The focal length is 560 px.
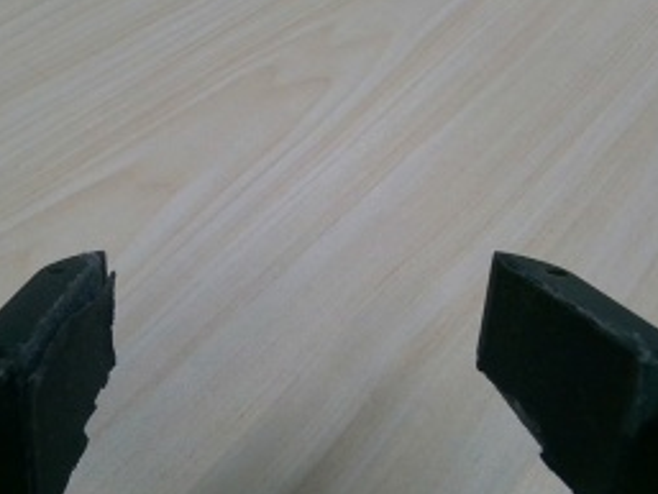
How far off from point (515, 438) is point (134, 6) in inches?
9.10

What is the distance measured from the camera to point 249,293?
0.554 feet

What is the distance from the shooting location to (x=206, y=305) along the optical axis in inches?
6.48

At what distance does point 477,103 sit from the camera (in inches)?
9.00

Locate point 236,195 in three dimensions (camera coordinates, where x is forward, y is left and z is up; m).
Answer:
(0.190, 0.032, 0.018)

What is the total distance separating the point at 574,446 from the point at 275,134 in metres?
0.15

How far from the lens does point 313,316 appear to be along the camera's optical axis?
0.17m

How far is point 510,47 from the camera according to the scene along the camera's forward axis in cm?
25.1

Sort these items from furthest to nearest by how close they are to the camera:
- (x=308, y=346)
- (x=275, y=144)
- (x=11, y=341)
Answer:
(x=275, y=144), (x=308, y=346), (x=11, y=341)

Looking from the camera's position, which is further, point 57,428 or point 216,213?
point 216,213

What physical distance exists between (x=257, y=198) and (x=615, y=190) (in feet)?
0.41

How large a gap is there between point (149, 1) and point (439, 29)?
0.432 ft

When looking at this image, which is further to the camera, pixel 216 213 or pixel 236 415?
pixel 216 213

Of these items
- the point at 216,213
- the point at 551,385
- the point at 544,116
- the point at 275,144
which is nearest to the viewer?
the point at 551,385

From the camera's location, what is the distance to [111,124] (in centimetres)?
20.3

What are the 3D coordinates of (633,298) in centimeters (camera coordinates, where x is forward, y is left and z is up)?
(18.4, -9.2, -1.6)

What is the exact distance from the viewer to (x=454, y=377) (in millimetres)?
161

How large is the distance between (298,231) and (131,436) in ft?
0.27

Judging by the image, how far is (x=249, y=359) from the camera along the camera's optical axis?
0.514 feet

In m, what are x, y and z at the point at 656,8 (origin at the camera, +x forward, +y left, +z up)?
(0.278, -0.147, 0.109)

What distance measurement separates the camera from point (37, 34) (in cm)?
22.9

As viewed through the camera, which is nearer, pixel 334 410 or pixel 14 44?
pixel 334 410
